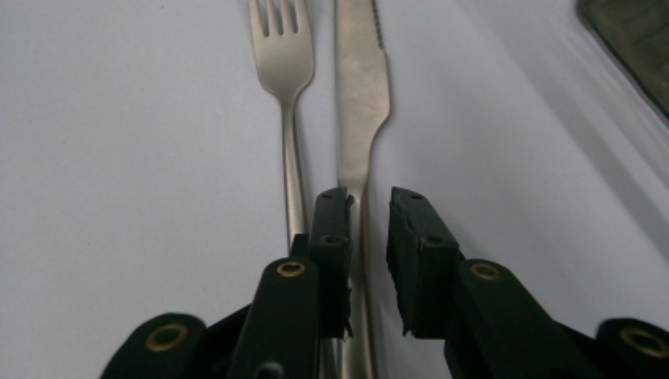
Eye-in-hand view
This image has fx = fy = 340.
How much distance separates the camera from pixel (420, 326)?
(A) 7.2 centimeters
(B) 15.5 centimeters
(A)
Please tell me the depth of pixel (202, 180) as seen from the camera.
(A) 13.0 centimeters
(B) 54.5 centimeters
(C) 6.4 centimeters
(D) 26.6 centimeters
(A)
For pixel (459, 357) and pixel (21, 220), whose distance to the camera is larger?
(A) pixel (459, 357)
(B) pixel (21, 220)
(B)
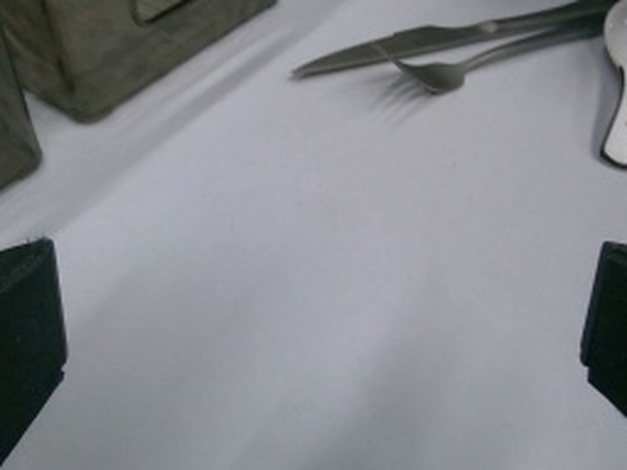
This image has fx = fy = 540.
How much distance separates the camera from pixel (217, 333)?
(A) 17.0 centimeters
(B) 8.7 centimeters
(A)
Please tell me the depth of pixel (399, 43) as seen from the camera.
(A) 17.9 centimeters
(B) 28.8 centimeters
(B)
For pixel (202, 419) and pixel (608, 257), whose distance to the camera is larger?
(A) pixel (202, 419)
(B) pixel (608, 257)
(A)
